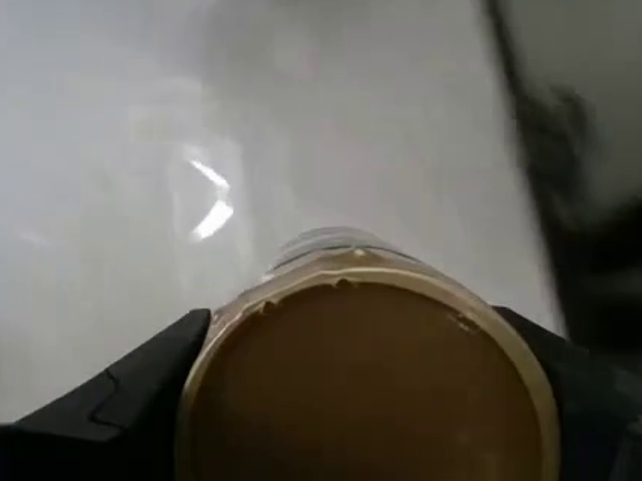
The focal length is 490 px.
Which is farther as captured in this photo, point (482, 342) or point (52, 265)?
point (52, 265)

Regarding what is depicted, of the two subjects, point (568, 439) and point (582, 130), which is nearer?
point (568, 439)

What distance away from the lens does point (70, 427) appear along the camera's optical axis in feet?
0.187

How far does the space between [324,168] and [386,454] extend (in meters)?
0.310

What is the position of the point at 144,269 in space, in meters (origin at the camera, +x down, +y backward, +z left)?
(0.020, -0.330, 0.121)

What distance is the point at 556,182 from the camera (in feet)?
1.347

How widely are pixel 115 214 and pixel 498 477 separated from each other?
1.035 ft

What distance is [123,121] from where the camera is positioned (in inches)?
13.90

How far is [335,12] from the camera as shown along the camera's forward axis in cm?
41.1

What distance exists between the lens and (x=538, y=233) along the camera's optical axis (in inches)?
15.54

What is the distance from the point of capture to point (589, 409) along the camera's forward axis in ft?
0.223

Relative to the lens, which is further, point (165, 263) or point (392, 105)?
point (392, 105)

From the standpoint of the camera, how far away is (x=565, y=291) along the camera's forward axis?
1.267 feet

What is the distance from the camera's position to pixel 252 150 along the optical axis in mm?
366

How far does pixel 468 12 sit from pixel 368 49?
0.103 m

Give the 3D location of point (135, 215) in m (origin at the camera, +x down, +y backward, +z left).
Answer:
(-0.017, -0.338, 0.130)

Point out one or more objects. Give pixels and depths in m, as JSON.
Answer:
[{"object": "tan-lidded jar", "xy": [367, 398], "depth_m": 0.076}]

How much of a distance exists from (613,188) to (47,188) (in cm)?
44.5
